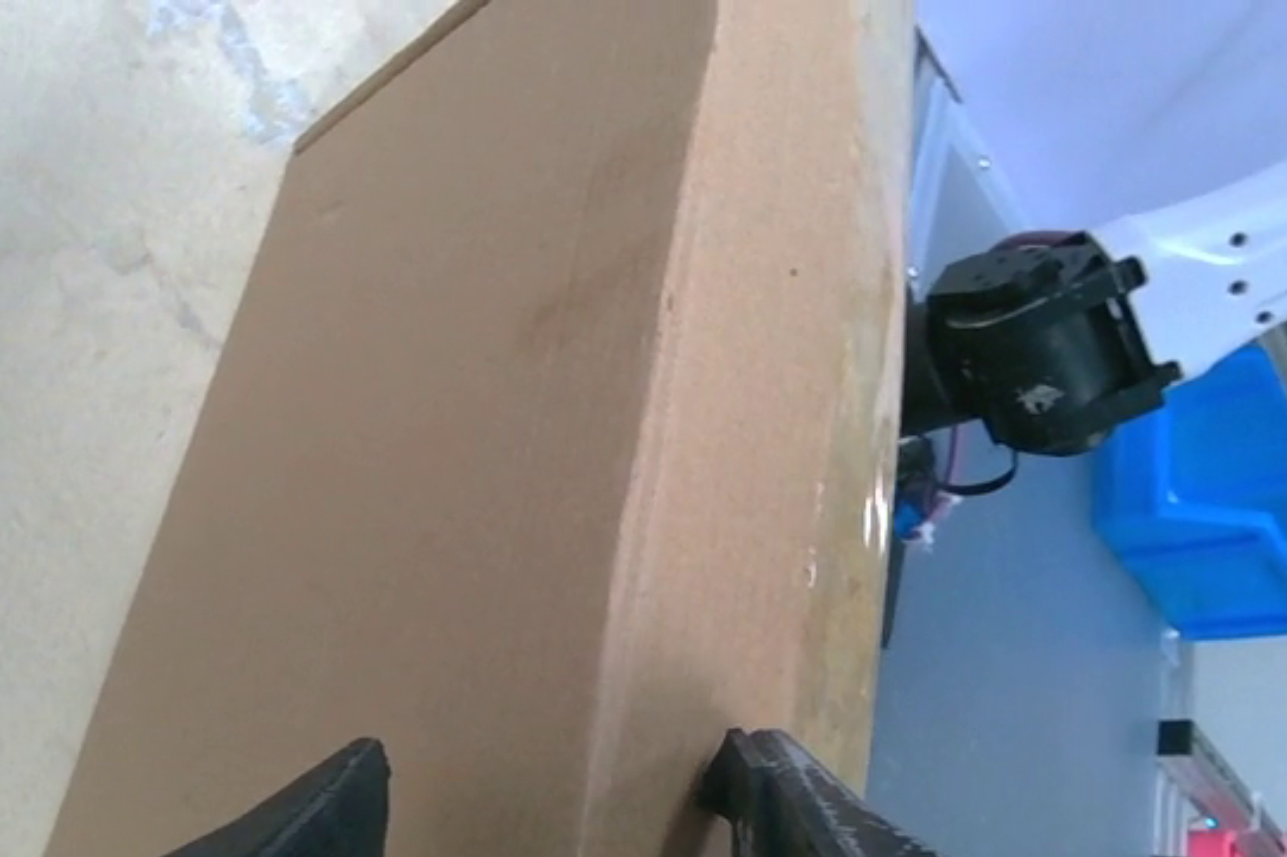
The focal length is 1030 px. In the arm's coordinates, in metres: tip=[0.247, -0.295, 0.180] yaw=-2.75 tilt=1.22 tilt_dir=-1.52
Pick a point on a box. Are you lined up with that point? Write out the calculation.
Box: at (522, 541)
Spot straight below the gripper: (569, 748)
Error right in the picture ~ 0.000 m
Error up in the picture ~ 0.034 m
Picture right, in the arm's axes = (cos(yaw), sin(yaw)) = (cos(-2.75), sin(-2.75)) = (-0.924, -0.382)
Picture up, in the arm's axes = (-sin(yaw), cos(yaw)) = (0.382, -0.924)
Move = error right * picture right + error up * picture up = 0.000 * (-0.924, -0.382) + 0.034 * (0.382, -0.924) = (0.013, -0.031) m
Target = tip + move = (0.247, -0.295) + (0.013, -0.031) = (0.260, -0.326) m
Length of the move = sqrt(0.013**2 + (-0.031)**2) = 0.034 m
Lined up (within 0.02 m)? 0.034 >= 0.02, so no
